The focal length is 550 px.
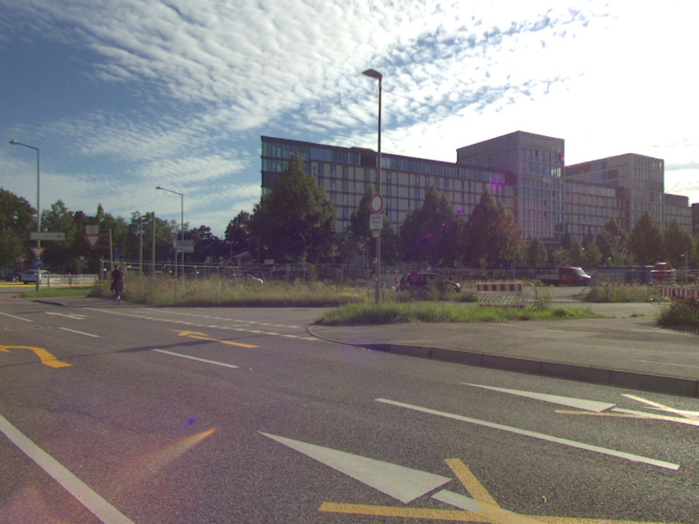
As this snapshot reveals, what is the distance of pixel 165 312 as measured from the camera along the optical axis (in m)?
23.4

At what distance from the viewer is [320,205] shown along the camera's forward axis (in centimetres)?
6315

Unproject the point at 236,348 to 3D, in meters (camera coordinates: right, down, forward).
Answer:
(-2.12, 1.59, 10.50)

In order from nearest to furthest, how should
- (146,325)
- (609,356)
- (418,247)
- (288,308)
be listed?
(609,356)
(146,325)
(288,308)
(418,247)

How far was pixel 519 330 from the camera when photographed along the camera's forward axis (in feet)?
43.1

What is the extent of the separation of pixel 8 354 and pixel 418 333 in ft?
25.9

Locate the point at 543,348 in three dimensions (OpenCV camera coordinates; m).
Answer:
(3.23, 1.40, 8.94)

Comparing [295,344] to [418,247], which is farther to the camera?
[418,247]

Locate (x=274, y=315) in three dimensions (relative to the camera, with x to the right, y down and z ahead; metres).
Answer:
(-2.99, 2.08, 22.15)

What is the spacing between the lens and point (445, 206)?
238 ft

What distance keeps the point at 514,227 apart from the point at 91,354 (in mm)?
71193

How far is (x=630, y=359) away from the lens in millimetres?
7701

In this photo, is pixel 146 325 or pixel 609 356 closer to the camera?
pixel 609 356

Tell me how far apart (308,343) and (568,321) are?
9.61 m

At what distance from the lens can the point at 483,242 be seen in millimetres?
75695

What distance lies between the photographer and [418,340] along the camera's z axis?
10807 mm

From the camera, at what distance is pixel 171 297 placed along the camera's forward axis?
26258 mm

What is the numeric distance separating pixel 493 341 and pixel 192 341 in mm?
6341

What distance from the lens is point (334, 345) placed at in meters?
11.1

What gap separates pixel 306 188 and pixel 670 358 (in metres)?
58.0

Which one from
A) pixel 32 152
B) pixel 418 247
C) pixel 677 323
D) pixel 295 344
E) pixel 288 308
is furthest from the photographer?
pixel 418 247

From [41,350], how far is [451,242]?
204ft

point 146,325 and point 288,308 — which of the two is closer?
point 146,325
